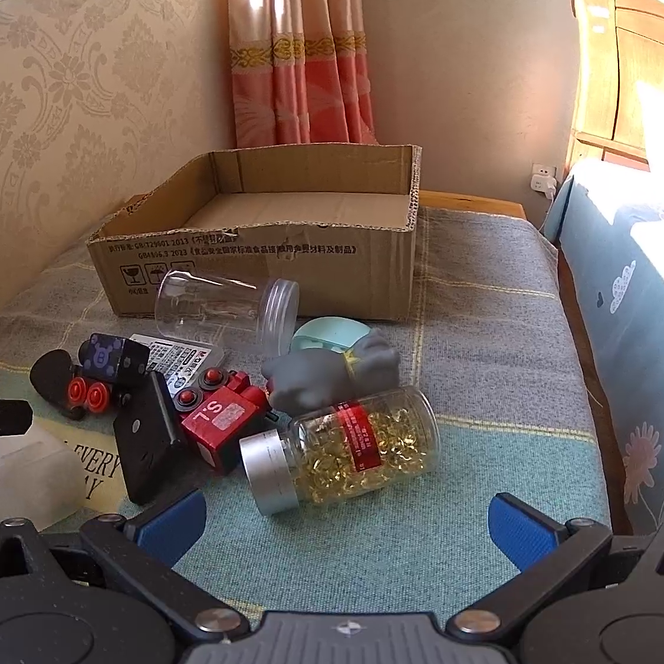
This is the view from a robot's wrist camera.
In the picture, does the path from the cardboard box seen at (x=276, y=224) to the silver cap seen at (x=263, y=451) go down or up?
A. up
B. down
B. down

Is it left or right that the red toy seen at (x=223, y=408) needs to move in order to be horizontally centred in the image?
A. right
B. left
A. right

From this view, does the silver cap seen at (x=263, y=451) appear narrower than 0.8 cm?
A. Yes
B. No
B. No

With respect to the image's vertical axis, is the grey figurine seen at (x=305, y=379) displaced down or up from the cardboard box seen at (x=276, y=224)?
A. down
B. up
A. down

